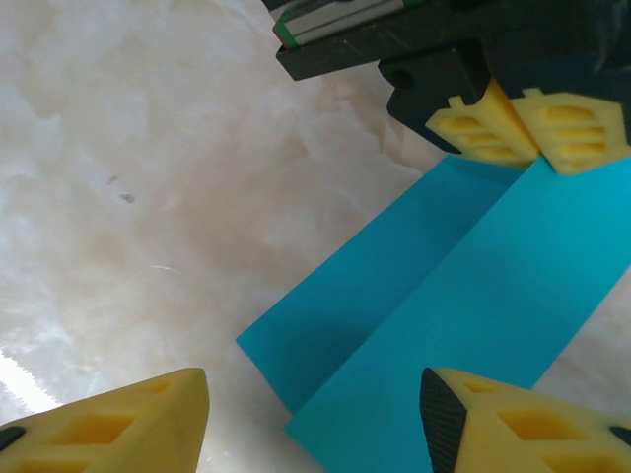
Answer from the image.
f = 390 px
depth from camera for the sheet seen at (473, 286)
Close to 4.6 inches.
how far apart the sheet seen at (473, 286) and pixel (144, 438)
Straight line: 3.8 inches.
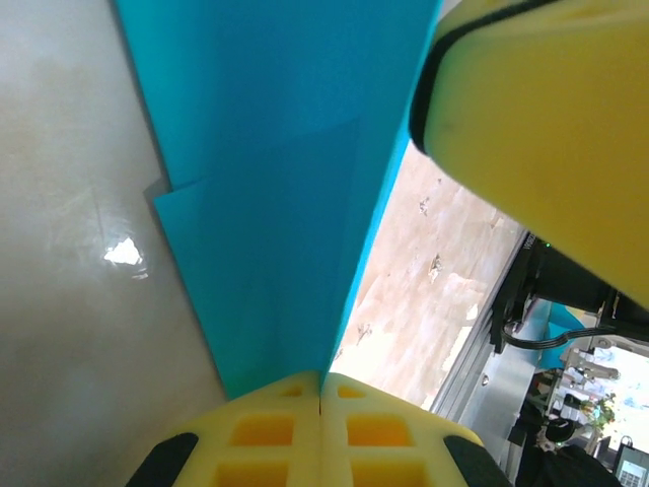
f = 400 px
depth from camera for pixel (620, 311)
Close to 13.0 inches.
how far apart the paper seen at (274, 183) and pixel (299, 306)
Straight line: 1.0 inches.
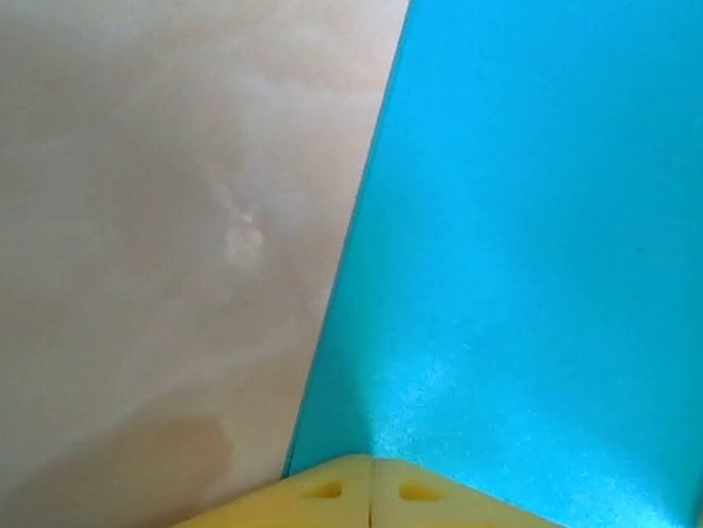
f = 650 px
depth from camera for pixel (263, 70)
Close to 2.4 inches.
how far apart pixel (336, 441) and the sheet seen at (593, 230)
Straight line: 1.9 inches.
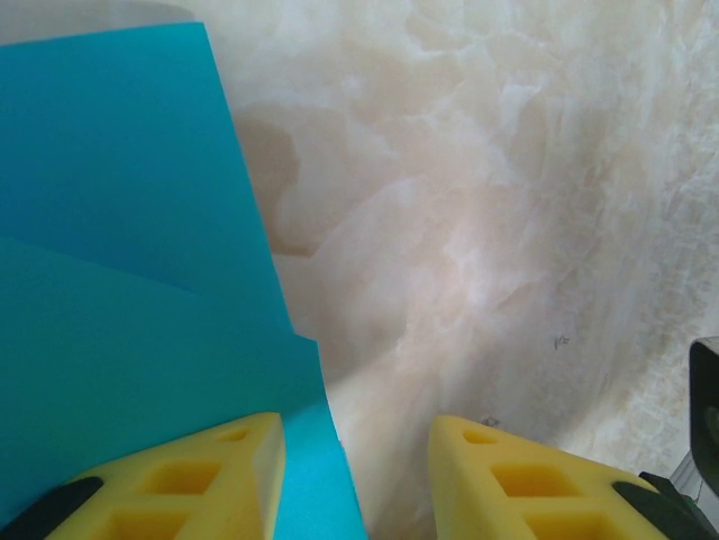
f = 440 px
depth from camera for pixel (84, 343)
Close to 2.5 inches.
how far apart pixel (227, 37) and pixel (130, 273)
Straight line: 1.6 inches.
